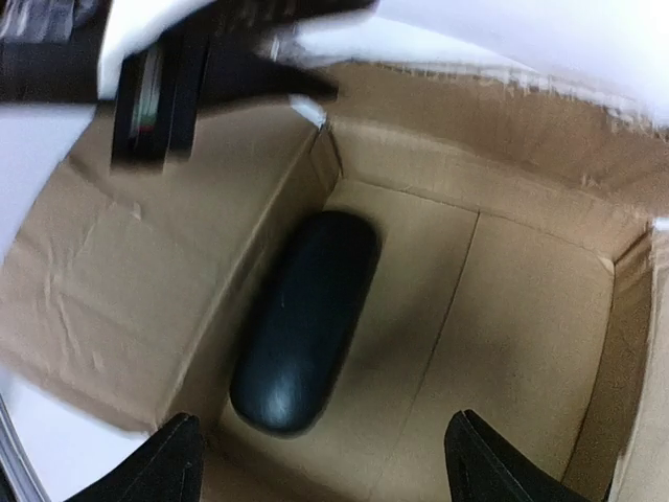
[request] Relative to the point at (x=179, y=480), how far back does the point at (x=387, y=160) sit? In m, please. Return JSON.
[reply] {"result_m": 0.179}
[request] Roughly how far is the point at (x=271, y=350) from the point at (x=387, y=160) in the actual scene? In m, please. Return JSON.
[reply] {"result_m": 0.158}
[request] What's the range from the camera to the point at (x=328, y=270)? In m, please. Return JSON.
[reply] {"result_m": 0.236}
